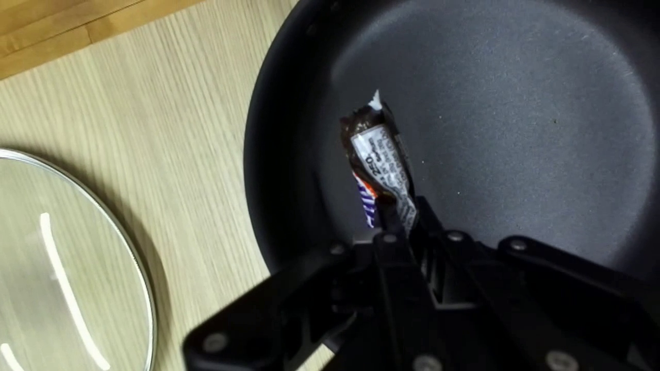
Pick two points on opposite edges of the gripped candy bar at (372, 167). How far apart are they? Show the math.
Real size: about 2.3 cm
Edges: (353, 174), (405, 158)
Size in the image = sqrt((405 - 353)^2 + (174 - 158)^2) = 54 px
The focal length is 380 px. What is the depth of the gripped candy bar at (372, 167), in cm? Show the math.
Depth = focal length * real size / size in the image = 380 * 2.3 / 54 = 16.2 cm
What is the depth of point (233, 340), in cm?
8.5
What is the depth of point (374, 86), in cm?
25.7
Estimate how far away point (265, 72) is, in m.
0.220
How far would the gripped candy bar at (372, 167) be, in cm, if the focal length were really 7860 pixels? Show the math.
Depth = focal length * real size / size in the image = 7860 * 2.3 / 54 = 334.8 cm
